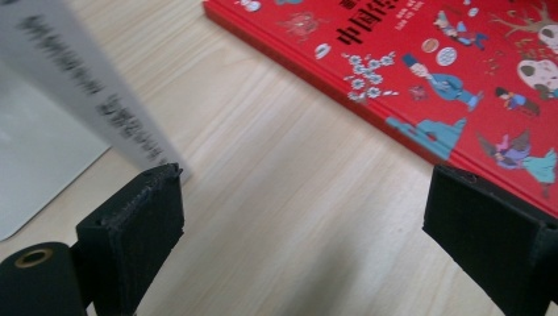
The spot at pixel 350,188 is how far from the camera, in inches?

5.9 in

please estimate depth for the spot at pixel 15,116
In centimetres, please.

15.7 cm

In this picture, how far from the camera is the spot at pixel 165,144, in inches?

4.4 in

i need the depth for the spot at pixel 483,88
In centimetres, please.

16.6 cm

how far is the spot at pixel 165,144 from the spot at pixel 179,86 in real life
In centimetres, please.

7.3 cm

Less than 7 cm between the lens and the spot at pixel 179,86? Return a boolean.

False

